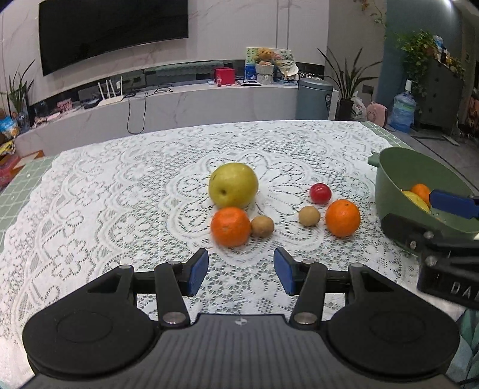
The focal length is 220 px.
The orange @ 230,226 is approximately 1.6 in in width.
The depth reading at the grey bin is 54.5 in.
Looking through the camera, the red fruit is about 11.5 in away.
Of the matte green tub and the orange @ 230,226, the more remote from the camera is the matte green tub.
